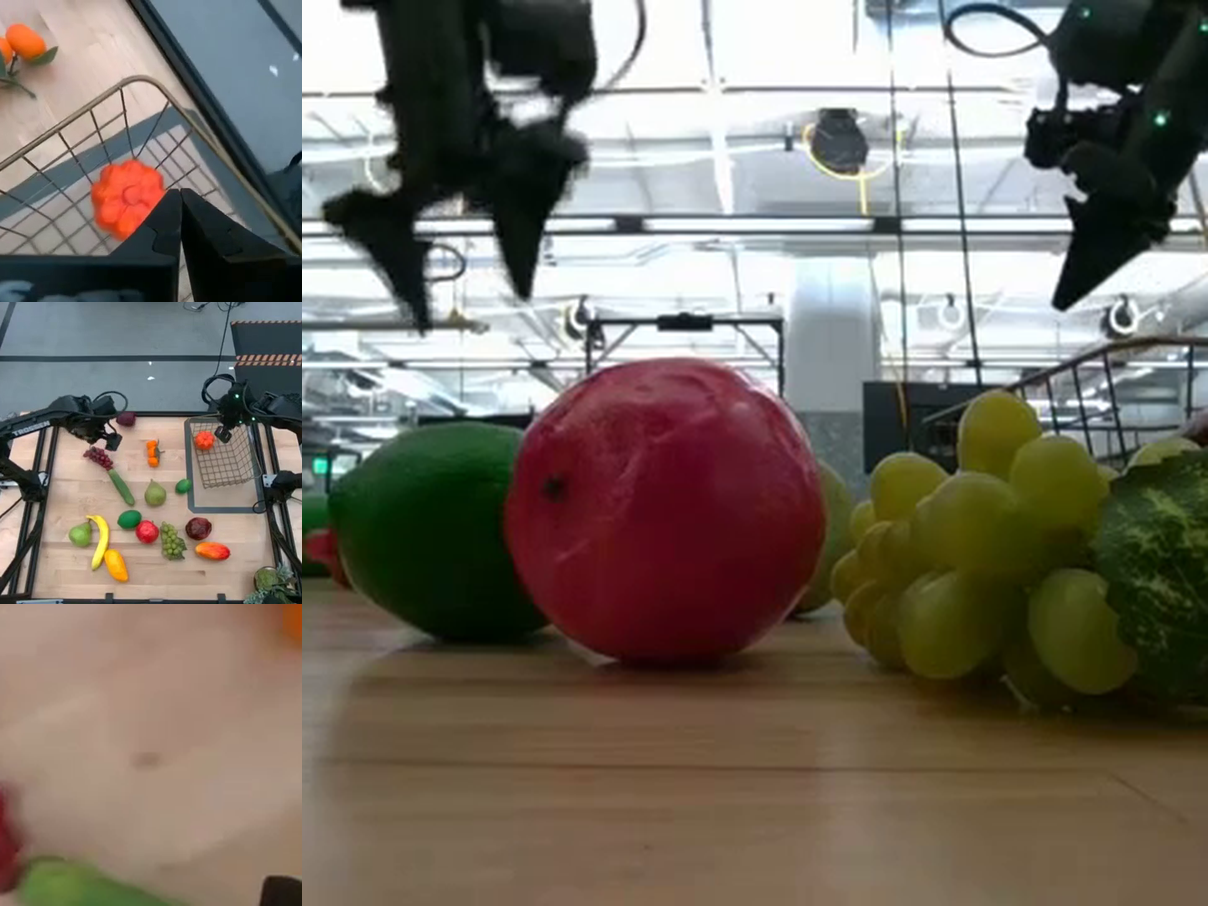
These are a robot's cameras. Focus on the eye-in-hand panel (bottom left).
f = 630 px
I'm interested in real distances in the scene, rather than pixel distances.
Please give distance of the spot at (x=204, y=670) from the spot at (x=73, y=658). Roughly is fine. 6 cm
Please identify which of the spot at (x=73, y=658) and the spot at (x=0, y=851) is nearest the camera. the spot at (x=0, y=851)
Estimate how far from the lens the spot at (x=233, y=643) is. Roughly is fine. 30 cm
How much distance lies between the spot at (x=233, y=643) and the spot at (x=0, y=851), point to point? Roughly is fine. 14 cm
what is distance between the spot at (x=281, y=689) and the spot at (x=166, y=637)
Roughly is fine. 6 cm
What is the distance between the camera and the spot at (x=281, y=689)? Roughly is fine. 31 cm
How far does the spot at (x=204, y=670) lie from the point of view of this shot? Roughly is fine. 30 cm
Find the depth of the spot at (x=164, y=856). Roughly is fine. 30 cm
